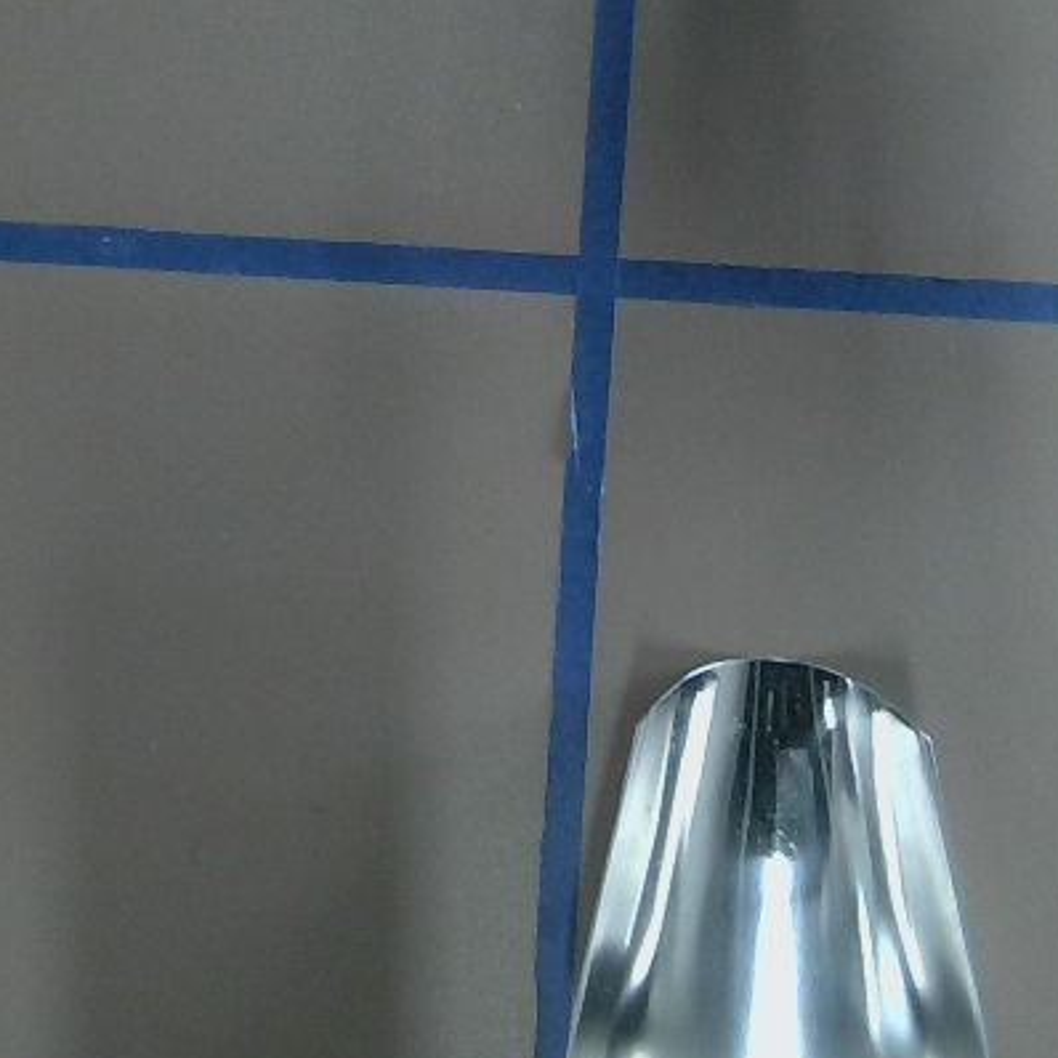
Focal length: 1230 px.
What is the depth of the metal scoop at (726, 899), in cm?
30.5
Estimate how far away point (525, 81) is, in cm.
30.8
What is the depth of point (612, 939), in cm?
30.1
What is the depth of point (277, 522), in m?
0.310
